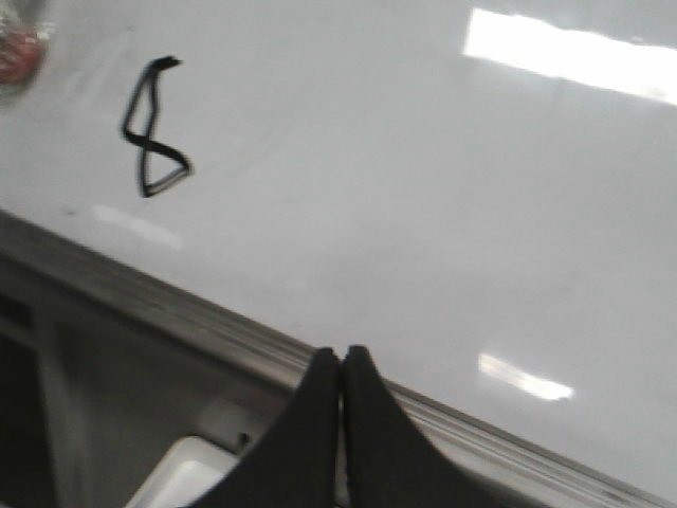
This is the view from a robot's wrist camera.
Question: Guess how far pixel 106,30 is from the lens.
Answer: ~10.0 inches

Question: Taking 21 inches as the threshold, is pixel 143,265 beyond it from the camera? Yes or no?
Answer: no

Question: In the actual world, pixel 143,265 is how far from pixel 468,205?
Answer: ~5.5 inches

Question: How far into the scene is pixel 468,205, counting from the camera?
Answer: ~8.0 inches

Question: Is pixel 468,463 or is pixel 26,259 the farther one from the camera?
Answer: pixel 26,259

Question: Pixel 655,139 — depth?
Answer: ~7.6 inches

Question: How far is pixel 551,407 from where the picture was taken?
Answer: ~7.4 inches

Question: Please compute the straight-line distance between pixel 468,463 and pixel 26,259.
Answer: ~8.0 inches

